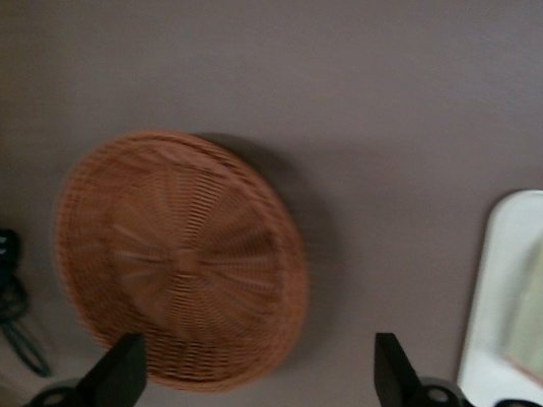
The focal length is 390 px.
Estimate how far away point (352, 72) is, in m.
0.363
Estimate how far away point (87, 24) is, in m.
0.420
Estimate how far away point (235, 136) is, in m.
0.409
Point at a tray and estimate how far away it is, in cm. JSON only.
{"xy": [497, 294], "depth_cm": 38.1}
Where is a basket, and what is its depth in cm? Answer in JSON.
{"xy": [178, 259], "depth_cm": 45.6}
